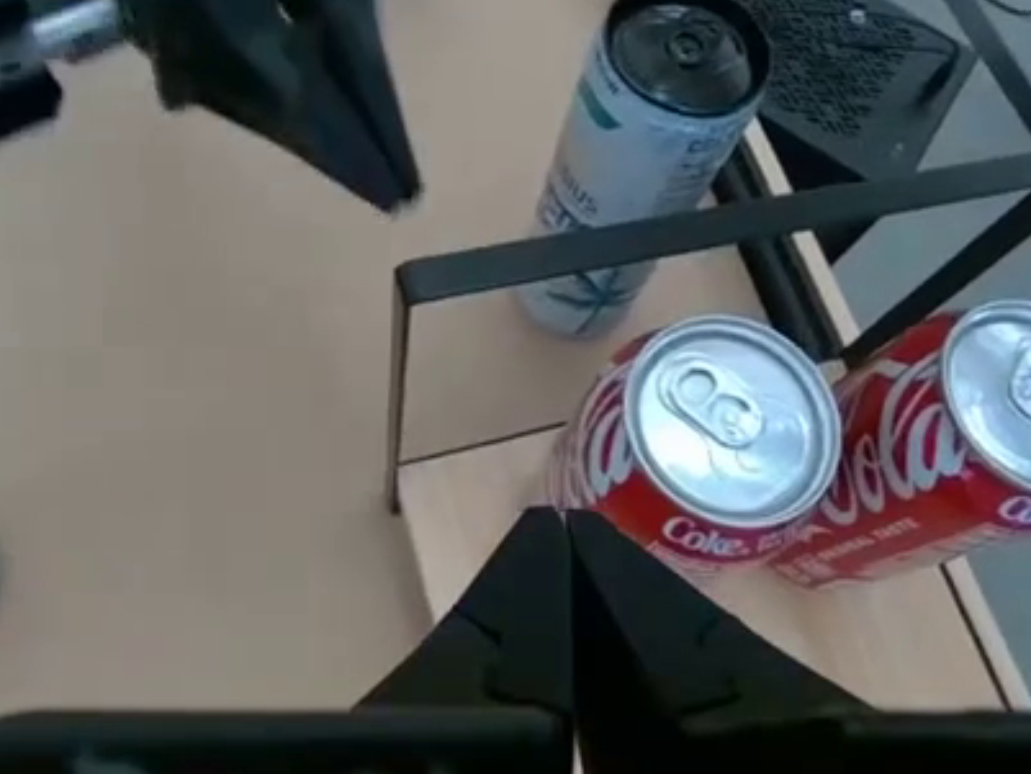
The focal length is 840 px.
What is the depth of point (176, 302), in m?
0.37
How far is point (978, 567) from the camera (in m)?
1.24
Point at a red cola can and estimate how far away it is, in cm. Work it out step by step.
Pixel: (991, 407)
Edges: (908, 332), (975, 548)
Size in the image = √((975 − 908)² + (548 − 332)²) = 226 px
True size ≈ 6.1 cm
Depth = focal length × true size ÷ size in the image = 840 × 6.1 ÷ 226 = 22.7 cm
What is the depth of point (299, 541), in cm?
33.8
